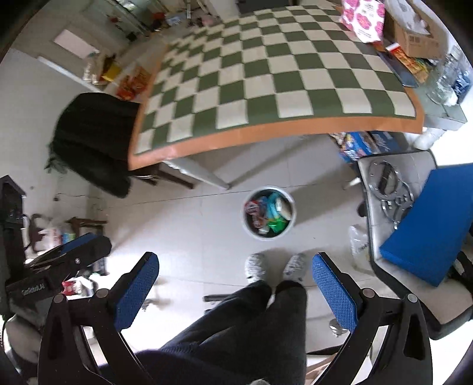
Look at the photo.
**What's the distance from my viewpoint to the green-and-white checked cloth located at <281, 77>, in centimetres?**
Estimated at 37.7 centimetres.

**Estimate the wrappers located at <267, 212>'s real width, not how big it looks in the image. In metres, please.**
Maybe 0.190 metres.

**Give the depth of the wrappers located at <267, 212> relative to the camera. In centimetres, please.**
That's 84.9 centimetres.

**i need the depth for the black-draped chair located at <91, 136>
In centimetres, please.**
Around 74.9 centimetres.

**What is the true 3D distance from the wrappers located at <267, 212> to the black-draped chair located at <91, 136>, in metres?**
Somewhere around 1.072 metres.

